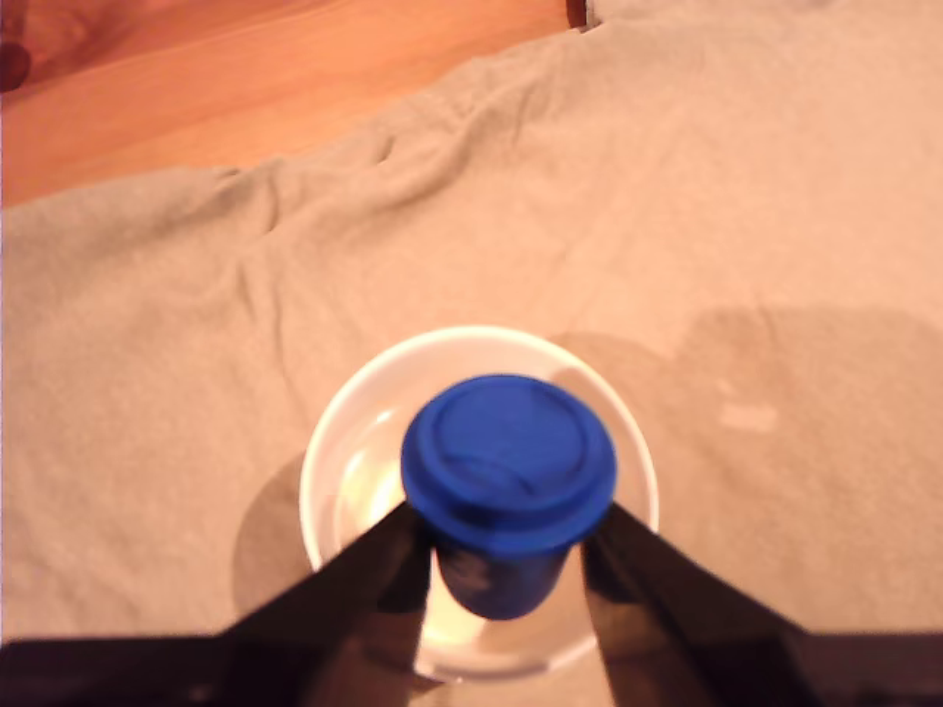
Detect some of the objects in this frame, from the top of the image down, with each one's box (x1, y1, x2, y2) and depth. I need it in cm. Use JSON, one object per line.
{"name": "beige cloth", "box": [3, 0, 943, 636], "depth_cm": 29.0}
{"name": "white bowl", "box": [299, 327, 659, 680], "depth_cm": 16.0}

